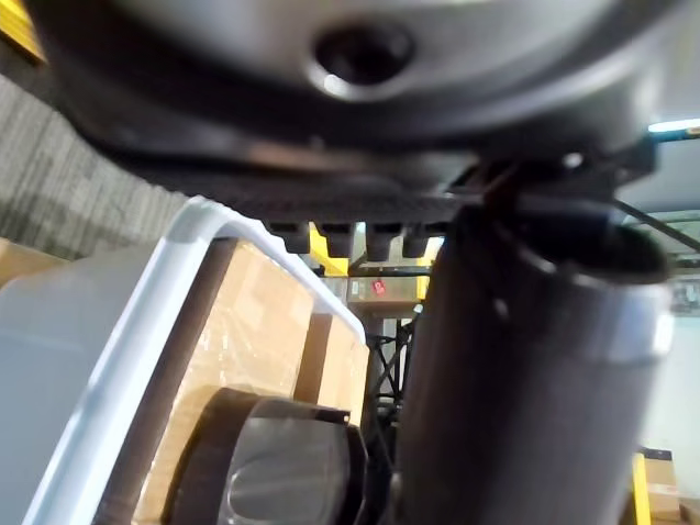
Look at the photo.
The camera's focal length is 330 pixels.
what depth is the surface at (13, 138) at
62.7cm.
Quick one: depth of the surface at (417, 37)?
3.9cm.
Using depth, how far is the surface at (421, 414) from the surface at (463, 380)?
1.4cm.
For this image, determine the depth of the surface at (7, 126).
61.6cm.
